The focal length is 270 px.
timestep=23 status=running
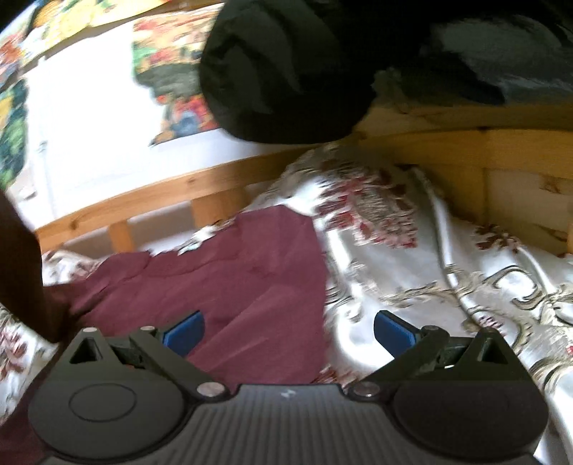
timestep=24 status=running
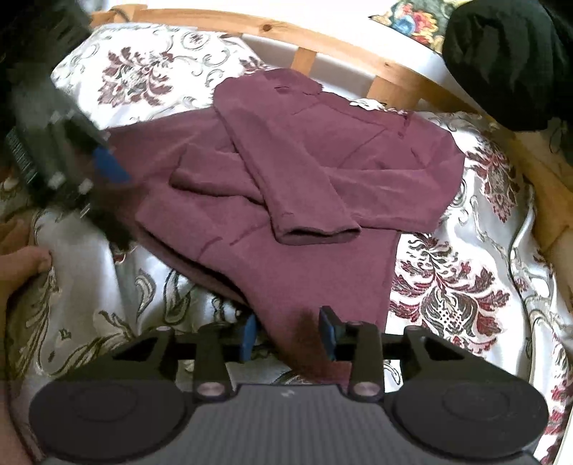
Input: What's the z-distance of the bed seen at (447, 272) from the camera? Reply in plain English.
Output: Looks like 27.1 cm.
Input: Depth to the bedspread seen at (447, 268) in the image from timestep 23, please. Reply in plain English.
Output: 24.4 cm.
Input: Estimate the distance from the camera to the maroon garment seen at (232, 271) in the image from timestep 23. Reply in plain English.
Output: Its depth is about 32.7 cm.
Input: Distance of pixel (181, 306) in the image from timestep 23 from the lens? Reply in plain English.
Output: About 29.9 cm.
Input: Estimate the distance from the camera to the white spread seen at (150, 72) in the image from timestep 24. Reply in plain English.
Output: Around 35.6 cm.
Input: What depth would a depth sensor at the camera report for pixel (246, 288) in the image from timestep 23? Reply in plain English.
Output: It's about 29.8 cm away.
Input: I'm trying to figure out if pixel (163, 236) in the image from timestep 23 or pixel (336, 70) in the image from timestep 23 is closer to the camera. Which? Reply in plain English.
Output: Should be pixel (336, 70) in the image from timestep 23.
